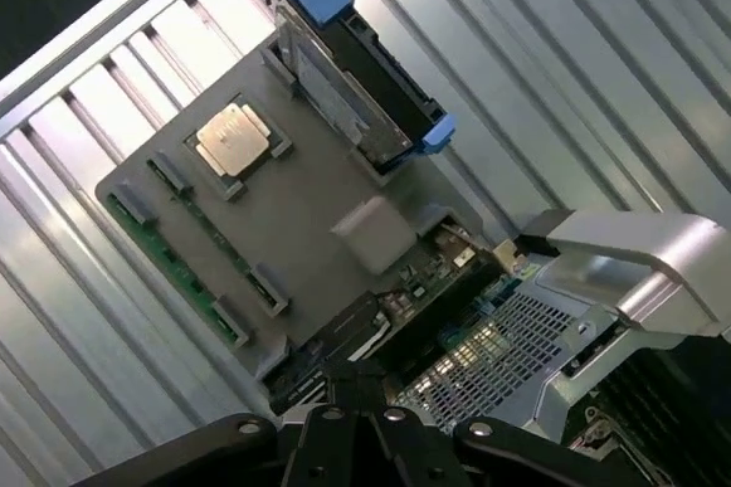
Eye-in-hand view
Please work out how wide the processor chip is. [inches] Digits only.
2

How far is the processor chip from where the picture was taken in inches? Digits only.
14

